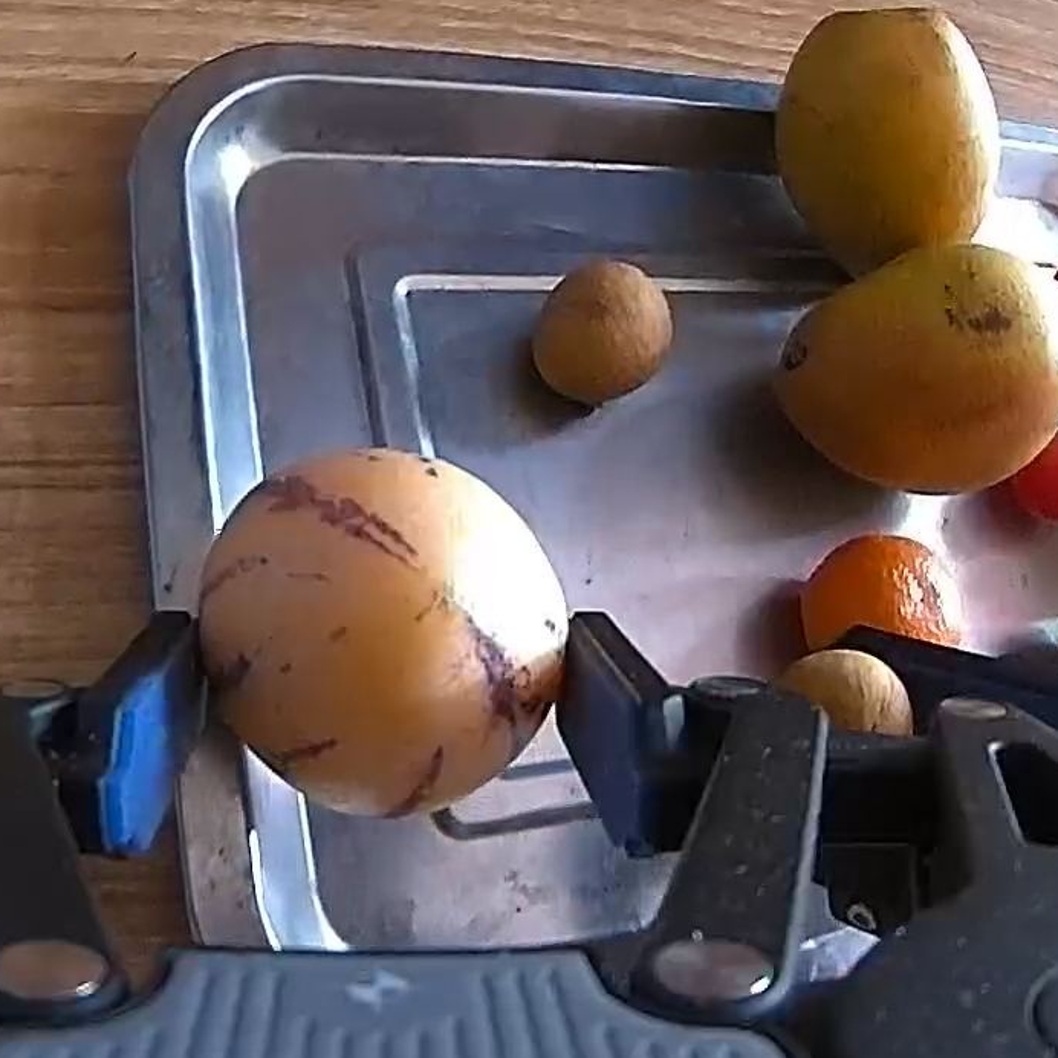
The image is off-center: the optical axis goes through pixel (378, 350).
in camera coordinates (x forward, y right, z down), what is the position of the pepino melon? use cm.
(12.5, 0.0, 3.0)
